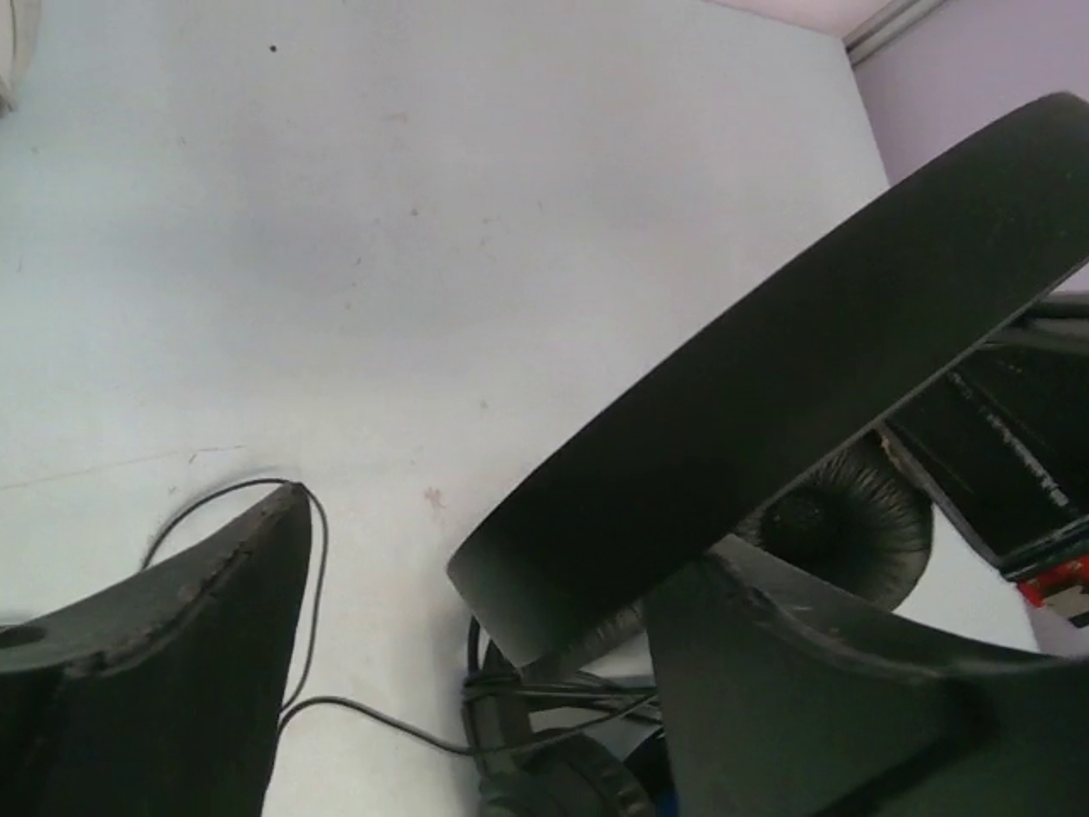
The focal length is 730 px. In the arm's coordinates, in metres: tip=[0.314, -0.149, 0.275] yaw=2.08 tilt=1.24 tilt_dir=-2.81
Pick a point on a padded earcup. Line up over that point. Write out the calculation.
Padded earcup: at (848, 523)
Spot straight below the gripper: (473, 496)
Gap right in the picture ≈ 0.118 m
Gap up in the picture ≈ 0.003 m
Picture right, in the arm's axes = (cos(yaw), sin(yaw)) = (cos(2.08), sin(2.08)) = (-0.487, 0.873)
Picture up, in the arm's axes = (-sin(yaw), cos(yaw)) = (-0.873, -0.487)
Move = gap right * picture right + gap up * picture up = 0.118 * (-0.487, 0.873) + 0.003 * (-0.873, -0.487) = (-0.060, 0.102) m
Goal = tip + move = (0.314, -0.149) + (-0.060, 0.102) = (0.254, -0.047) m
Distance to move = sqrt((-0.060)^2 + 0.102^2) = 0.118 m
Lined up before the move (within 0.02 m)? 0.118 >= 0.02, so no
